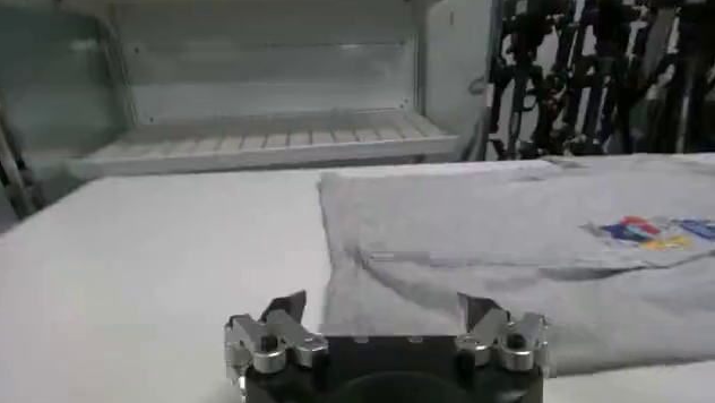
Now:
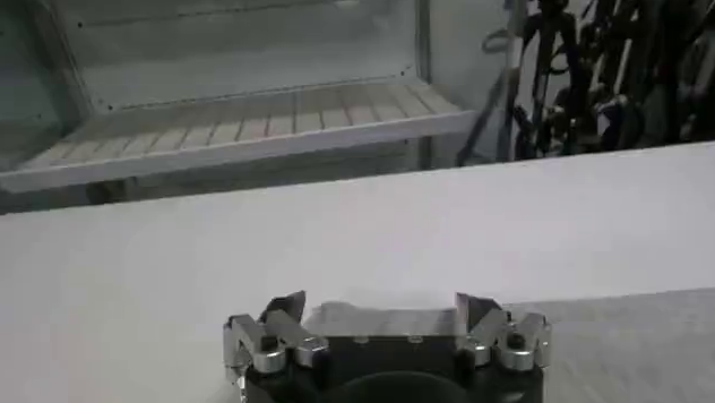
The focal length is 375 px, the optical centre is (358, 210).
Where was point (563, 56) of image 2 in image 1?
[532, 97]
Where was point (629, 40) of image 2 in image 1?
[588, 88]
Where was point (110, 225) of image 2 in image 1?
[191, 185]
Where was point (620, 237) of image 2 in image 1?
[538, 200]
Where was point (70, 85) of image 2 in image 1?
[122, 98]
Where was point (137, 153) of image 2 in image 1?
[182, 153]
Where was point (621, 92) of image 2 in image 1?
[583, 132]
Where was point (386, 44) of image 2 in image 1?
[389, 82]
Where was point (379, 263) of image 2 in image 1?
[382, 207]
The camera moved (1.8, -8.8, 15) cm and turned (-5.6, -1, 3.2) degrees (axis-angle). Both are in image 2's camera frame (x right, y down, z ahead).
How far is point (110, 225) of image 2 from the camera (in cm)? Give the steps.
In image 1: (191, 185)
Lens distortion: small
Corrected for the turn = (191, 185) rotated by (5.6, 1, -3.2) degrees = (195, 157)
Shift in x = 195 - 110 = 85 px
Pixels from centre = 195 - 358 = -163 px
Depth = (focal length * move right - pixels from centre * move ahead) / shift = (375 * 1.8 - (-163) * 15) / 85 = (675 - (-2445)) / 85 = 3120 / 85 = 36.7 cm
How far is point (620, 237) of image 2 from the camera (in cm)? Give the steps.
In image 1: (538, 200)
Lens distortion: small
Corrected for the turn = (538, 200) rotated by (5.6, 1, -3.2) degrees = (546, 152)
Shift in y = 152 - 237 = -85 px
Pixels from centre = 152 - 210 = -58 px
Depth = (focal length * move down - pixels from centre * move ahead) / shift = (375 * (-8.8) - (-58) * 15) / (-85) = (-3300 - (-870)) / (-85) = -2430 / (-85) = 28.6 cm
